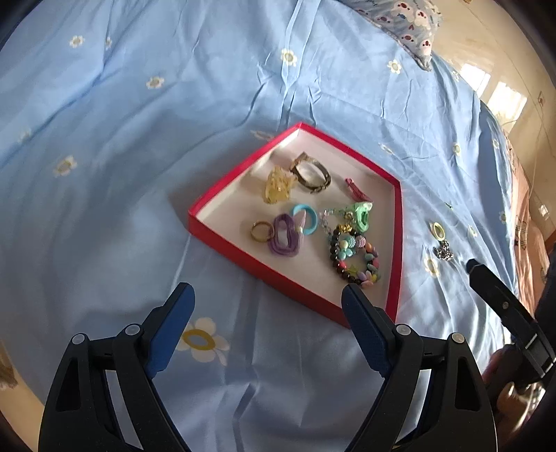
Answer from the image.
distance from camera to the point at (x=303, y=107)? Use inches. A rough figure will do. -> 17 inches.
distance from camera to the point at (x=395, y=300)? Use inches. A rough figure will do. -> 7 inches.
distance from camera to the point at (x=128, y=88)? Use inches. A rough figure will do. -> 14 inches.
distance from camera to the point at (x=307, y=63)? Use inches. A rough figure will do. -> 16 inches.
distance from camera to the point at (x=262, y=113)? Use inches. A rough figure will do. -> 16 inches.
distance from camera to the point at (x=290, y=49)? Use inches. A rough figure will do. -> 15 inches.
